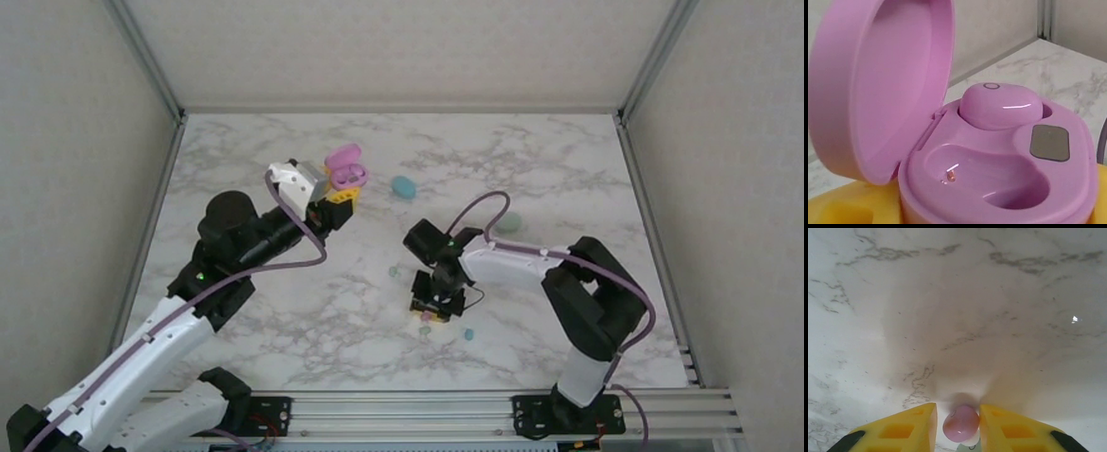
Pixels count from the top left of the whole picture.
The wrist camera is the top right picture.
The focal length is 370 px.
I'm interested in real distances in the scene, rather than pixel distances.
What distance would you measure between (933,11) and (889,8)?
0.82 inches

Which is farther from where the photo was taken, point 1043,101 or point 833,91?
point 1043,101

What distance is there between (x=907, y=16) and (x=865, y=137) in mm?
33

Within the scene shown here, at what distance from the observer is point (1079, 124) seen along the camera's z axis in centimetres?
9.1

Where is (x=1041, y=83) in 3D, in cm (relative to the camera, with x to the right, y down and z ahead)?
(17.1, -5.8, 73.7)

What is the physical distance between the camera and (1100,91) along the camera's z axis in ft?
2.28

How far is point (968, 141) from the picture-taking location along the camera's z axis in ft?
0.27

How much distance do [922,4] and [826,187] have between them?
52.6cm

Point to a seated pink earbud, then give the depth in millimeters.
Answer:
(999,106), 89 millimeters

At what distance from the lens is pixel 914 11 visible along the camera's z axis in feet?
0.30

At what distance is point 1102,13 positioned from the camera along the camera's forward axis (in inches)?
31.53

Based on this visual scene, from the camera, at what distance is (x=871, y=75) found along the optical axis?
0.08 metres

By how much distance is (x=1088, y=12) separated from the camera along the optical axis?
2.714 feet

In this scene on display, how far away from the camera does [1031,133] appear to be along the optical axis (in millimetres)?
85

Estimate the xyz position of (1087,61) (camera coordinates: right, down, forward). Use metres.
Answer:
(0.289, -0.113, 0.789)

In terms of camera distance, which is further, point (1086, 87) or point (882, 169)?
point (1086, 87)

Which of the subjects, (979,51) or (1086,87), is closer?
(1086,87)

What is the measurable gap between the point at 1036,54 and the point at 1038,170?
792 millimetres
